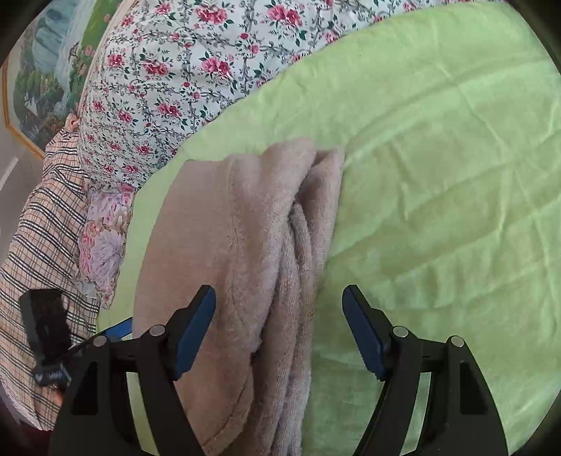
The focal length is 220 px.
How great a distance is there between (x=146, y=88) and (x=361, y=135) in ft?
1.38

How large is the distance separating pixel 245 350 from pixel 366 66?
11.62 inches

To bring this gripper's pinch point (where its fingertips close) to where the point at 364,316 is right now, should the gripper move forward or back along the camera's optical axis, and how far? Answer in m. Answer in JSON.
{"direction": "back", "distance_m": 0.047}

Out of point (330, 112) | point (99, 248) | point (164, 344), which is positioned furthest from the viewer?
point (99, 248)

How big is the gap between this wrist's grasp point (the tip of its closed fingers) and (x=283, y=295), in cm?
0.4

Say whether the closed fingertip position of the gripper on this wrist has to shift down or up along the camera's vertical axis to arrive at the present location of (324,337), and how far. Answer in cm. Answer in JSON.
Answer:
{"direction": "down", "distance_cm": 3.2}

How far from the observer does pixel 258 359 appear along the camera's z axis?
11.1 centimetres

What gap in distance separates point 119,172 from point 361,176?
2.367 feet

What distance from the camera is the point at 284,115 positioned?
251 mm

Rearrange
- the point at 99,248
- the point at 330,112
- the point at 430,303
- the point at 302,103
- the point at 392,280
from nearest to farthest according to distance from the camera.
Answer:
1. the point at 430,303
2. the point at 392,280
3. the point at 330,112
4. the point at 302,103
5. the point at 99,248

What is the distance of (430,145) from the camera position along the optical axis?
0.12 metres

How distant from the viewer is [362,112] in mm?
173

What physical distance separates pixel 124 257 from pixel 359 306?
721mm

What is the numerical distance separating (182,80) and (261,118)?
0.655ft

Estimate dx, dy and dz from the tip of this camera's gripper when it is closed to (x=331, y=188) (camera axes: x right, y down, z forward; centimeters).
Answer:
(4.0, -7.0, 3.3)

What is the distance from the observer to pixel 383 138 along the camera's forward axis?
0.499ft

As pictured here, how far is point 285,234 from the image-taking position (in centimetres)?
14.3

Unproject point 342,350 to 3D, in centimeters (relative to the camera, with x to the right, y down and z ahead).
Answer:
(3.8, 7.2, 11.2)

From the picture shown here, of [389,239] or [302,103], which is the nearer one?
[389,239]

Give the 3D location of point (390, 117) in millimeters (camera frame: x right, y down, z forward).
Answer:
(98, -100, 152)

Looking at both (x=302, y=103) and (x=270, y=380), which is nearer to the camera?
(x=270, y=380)

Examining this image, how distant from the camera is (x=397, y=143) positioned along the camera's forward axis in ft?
0.47

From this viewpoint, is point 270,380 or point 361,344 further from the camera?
point 270,380

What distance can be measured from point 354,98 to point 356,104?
0.036ft

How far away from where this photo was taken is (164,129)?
40.7 cm

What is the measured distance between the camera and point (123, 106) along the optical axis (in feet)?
1.06

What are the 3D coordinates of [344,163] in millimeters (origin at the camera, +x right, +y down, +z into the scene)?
(56, -58, 173)
